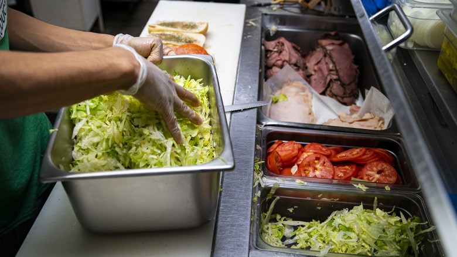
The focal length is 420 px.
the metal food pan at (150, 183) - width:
9.7 inches
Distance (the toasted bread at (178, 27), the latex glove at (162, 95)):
23.0 inches
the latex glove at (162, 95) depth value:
24.4 inches
